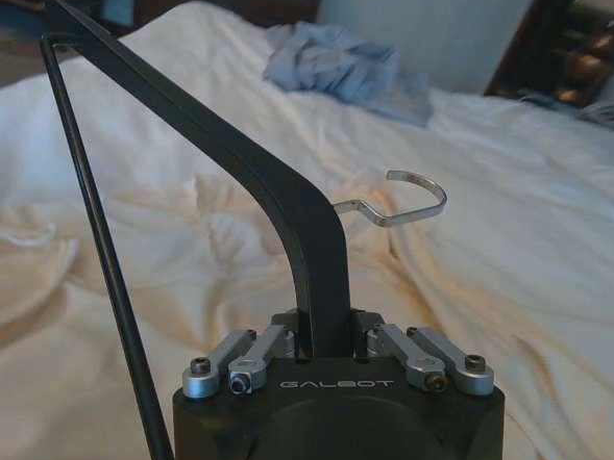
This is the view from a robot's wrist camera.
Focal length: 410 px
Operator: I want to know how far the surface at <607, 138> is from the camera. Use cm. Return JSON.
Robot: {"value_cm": 125.2}
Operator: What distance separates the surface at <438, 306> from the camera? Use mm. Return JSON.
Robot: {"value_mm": 366}
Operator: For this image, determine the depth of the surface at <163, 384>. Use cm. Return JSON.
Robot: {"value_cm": 23.9}
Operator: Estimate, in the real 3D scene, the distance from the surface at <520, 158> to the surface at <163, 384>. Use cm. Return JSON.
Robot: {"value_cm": 93.6}
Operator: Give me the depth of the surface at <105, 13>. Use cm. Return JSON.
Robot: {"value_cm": 287.2}
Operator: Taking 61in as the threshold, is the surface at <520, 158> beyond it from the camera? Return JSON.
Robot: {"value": false}
